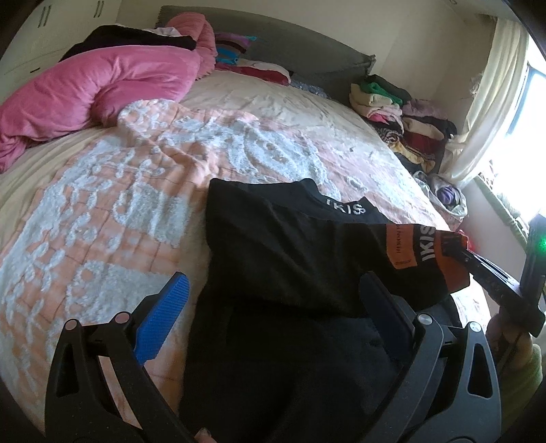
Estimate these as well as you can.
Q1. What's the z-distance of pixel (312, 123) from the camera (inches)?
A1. Roughly 29.8 inches from the viewpoint.

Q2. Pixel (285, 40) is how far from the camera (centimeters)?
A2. Looks like 135.6 centimeters.

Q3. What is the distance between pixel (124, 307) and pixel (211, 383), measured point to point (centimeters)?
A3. Approximately 9.7 centimeters.

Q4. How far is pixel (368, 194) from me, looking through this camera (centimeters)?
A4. Somewhere near 44.0 centimeters.

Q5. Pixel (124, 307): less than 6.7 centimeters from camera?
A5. no

